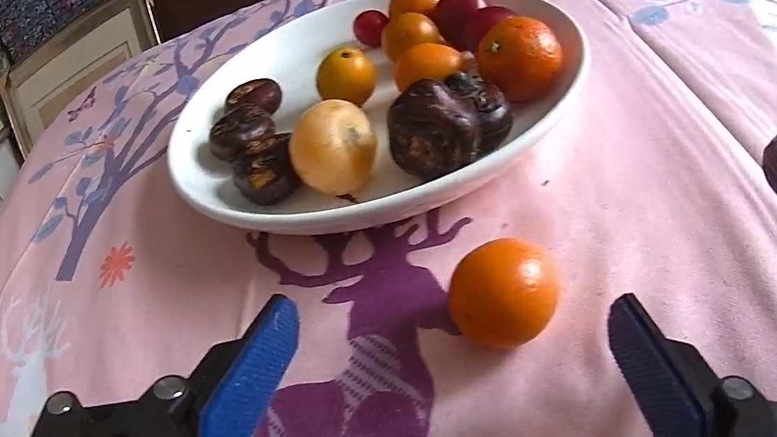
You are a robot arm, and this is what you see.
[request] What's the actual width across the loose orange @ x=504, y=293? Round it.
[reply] ~4 centimetres.
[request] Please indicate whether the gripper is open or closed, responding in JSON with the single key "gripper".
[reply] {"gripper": "open"}
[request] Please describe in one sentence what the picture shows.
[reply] The picture shows a gripper positioned around an orange fruit on a pink patterned tablecloth, with a white dish of assorted produce behind it.
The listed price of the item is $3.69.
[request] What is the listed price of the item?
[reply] The listed price is $3.69.
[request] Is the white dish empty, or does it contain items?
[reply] It contains items.
